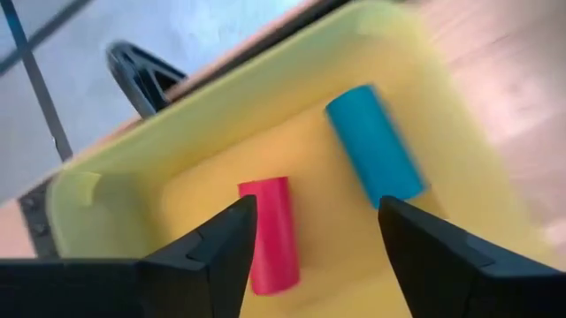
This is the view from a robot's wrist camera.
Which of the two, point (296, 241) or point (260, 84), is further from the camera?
Point (296, 241).
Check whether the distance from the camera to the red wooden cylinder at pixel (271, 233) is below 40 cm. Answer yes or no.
Yes.
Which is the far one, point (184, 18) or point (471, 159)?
Point (184, 18).
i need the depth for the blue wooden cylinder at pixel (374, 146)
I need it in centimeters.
About 14.1 cm.
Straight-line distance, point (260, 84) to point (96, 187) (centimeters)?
About 11.3 cm.
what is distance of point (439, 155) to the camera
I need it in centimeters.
About 16.1 cm.
